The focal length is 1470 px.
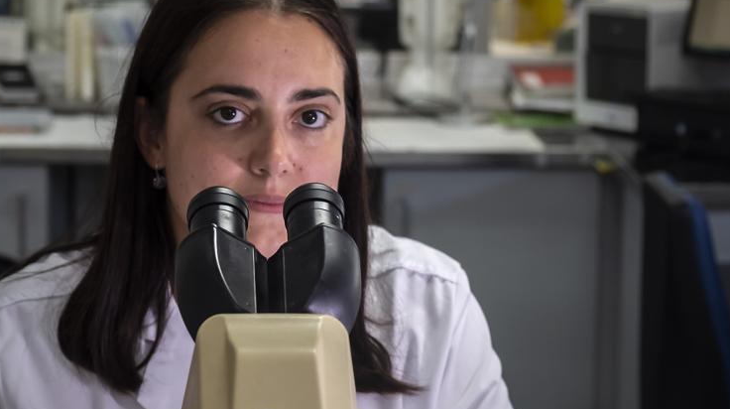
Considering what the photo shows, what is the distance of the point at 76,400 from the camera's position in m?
1.43

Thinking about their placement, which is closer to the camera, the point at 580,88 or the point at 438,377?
the point at 438,377

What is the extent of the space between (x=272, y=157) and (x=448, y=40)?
2.56 m

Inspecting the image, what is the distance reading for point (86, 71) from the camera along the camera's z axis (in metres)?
3.76

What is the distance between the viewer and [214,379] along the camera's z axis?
896 mm

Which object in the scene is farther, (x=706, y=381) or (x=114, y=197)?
(x=706, y=381)

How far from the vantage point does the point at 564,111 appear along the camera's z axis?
3798 millimetres

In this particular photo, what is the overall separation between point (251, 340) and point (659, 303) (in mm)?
1644

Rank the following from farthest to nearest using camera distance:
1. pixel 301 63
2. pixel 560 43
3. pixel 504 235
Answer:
1. pixel 560 43
2. pixel 504 235
3. pixel 301 63

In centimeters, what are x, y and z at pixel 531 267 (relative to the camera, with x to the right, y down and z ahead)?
(38, 14, 336)

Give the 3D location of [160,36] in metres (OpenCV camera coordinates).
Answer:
(-0.21, -0.17, 1.47)

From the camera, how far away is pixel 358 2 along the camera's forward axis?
4.20 meters

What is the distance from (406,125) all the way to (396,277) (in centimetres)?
210

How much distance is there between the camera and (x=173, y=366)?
4.81 feet

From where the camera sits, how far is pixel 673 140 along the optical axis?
3162mm

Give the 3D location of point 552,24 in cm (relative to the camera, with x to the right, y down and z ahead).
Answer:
(56, -53, 441)

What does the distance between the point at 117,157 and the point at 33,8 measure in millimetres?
2543

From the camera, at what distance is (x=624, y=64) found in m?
3.54

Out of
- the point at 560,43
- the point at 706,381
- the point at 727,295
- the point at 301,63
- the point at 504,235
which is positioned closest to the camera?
the point at 301,63

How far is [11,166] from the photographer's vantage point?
3276 millimetres

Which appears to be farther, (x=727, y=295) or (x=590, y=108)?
(x=590, y=108)

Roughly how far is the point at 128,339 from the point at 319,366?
2.01ft

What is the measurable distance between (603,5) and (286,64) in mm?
2313
